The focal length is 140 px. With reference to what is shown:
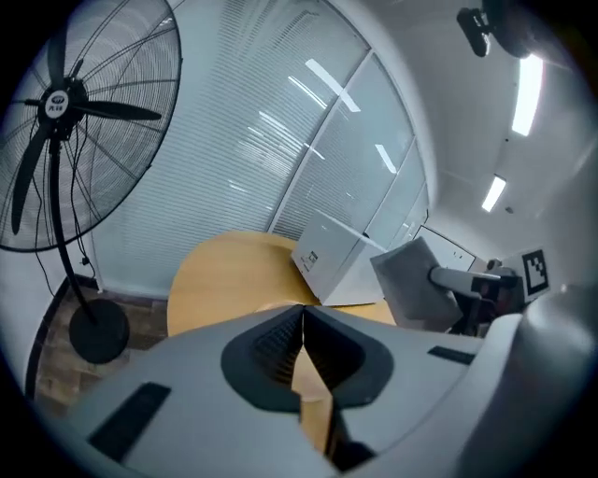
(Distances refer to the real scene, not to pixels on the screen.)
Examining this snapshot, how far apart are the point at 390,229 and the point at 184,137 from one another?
2.214 meters

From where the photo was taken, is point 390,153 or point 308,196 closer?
point 308,196

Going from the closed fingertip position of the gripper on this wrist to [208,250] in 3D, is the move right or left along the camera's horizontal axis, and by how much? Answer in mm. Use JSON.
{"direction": "left", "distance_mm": 301}

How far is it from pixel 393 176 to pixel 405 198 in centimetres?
54.5

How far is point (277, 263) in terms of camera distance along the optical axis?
1.810 feet

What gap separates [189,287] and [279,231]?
0.694m

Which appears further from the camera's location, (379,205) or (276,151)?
(379,205)

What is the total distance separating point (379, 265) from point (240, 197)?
2.319 feet

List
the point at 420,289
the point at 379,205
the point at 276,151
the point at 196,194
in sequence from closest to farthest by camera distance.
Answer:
the point at 420,289, the point at 196,194, the point at 276,151, the point at 379,205

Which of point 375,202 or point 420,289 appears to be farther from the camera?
point 375,202

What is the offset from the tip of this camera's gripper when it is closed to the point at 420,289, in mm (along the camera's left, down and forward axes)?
(-170, 23, 54)

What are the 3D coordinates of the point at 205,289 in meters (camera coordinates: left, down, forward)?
(0.218, 0.119, 0.278)

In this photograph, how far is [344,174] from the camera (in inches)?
37.18

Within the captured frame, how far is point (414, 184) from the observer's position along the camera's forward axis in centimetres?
155.3

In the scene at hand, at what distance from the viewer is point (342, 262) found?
39.2cm

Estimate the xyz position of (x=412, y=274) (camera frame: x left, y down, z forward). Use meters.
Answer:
(-0.169, 0.054, 0.176)

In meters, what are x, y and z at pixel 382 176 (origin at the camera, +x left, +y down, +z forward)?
(-0.779, -0.583, 1.162)

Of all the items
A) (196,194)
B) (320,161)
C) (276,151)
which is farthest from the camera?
(320,161)

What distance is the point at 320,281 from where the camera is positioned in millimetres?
443

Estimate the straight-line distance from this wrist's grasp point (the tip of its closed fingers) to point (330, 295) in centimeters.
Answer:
32.1

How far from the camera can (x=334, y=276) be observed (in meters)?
0.404

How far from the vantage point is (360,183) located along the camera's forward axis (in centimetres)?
106.6

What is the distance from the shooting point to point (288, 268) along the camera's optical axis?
556 millimetres

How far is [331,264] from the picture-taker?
0.424 metres

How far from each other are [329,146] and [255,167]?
0.481 m

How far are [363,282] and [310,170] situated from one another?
27.41 inches

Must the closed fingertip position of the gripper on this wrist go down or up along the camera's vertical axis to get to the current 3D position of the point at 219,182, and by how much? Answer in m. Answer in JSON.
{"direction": "up", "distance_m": 0.325}
